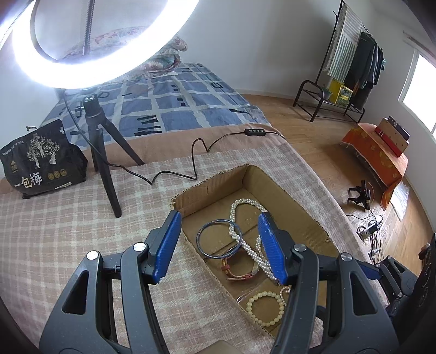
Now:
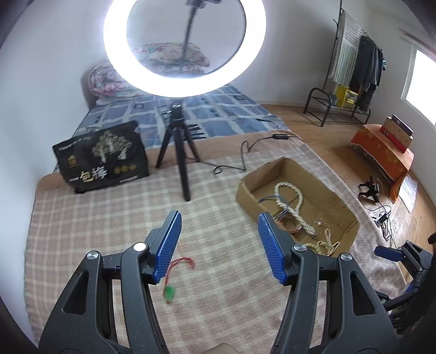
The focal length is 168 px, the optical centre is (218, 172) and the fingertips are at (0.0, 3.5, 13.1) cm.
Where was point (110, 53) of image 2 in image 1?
out of view
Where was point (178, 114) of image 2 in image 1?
[94, 109]
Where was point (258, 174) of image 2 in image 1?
[206, 188]
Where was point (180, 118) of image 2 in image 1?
[95, 113]
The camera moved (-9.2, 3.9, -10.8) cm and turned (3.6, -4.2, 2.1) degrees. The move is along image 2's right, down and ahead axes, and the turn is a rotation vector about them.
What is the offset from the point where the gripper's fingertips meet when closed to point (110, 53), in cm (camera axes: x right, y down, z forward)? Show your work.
Match in image 1: out of view, so can't triangulate
Depth by eye ~ 16.1 cm
Right of the camera ~ -16.0 cm
Down from the camera ~ -17.5 cm
From the fingertips = (right, down, depth) - fingertips = (-16.0, -17.5, 16.1) - (0.0, 3.5, 13.1) = (-16.0, -21.0, 3.0) cm
Would closing now pinch that exact spot? no
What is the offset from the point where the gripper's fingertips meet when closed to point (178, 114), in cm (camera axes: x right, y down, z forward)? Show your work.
Match in image 1: (94, 109)
Lens distortion: too large to triangulate
Depth by eye ~ 30.2 cm
Right of the camera ~ -7.6 cm
Down from the camera ~ -11.0 cm
From the fingertips = (right, down, depth) - fingertips = (-7.6, -11.0, 30.2) - (0.0, 3.5, 13.1) = (-7.6, -14.5, 17.1) cm
Would closing now pinch that exact spot? no
